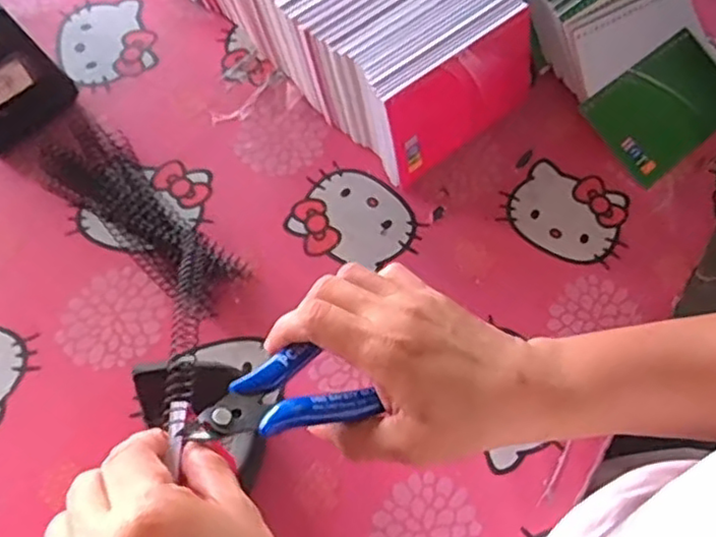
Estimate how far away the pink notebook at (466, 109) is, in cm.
47.2
